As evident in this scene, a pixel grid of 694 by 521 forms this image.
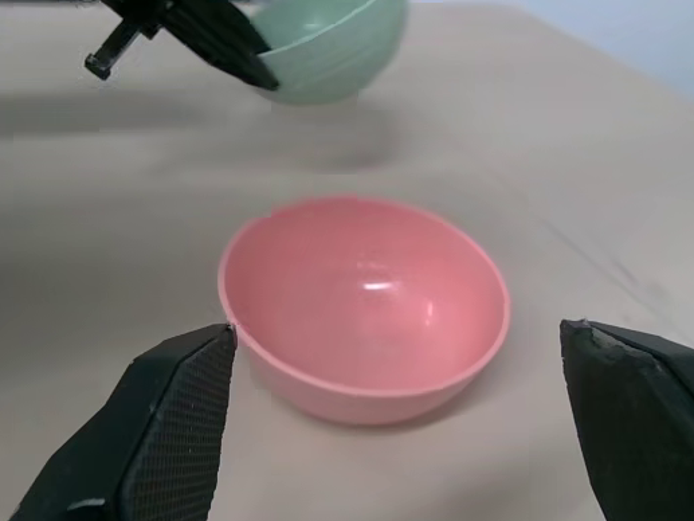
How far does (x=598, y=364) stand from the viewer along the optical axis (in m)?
0.084

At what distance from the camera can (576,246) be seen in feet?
1.246

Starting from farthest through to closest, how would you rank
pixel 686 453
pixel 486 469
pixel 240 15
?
pixel 240 15 → pixel 486 469 → pixel 686 453

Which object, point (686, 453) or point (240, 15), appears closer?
point (686, 453)

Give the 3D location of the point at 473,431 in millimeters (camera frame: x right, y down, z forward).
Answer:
(60, 81, 246)

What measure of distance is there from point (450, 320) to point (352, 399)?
9.4cm

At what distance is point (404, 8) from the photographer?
34.3 cm

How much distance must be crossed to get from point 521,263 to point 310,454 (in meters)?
0.201

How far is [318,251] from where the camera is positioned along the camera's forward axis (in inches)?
11.67

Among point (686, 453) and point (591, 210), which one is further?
point (591, 210)

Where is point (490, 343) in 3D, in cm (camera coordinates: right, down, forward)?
(6.7, 3.8, 24.4)

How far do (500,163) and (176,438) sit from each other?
0.431 meters

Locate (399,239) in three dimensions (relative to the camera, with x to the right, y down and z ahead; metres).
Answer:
(0.030, -0.012, 0.303)

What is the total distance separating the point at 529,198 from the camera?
0.422 metres

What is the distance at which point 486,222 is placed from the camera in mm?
386

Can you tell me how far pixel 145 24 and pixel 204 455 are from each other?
31.4 centimetres

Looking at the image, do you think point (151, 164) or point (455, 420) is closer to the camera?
point (455, 420)

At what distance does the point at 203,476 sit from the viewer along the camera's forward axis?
0.264 ft

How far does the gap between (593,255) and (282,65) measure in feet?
0.813

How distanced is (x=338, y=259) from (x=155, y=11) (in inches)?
7.11

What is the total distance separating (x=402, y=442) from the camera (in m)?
0.237

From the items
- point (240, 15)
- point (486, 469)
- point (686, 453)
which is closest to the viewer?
point (686, 453)

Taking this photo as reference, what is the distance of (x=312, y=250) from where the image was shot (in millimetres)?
294
